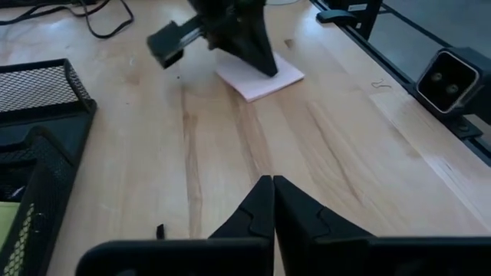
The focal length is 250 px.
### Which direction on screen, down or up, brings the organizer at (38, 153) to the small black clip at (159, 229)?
down

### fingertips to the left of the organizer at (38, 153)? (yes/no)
no

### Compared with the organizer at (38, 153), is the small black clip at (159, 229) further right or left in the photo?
right

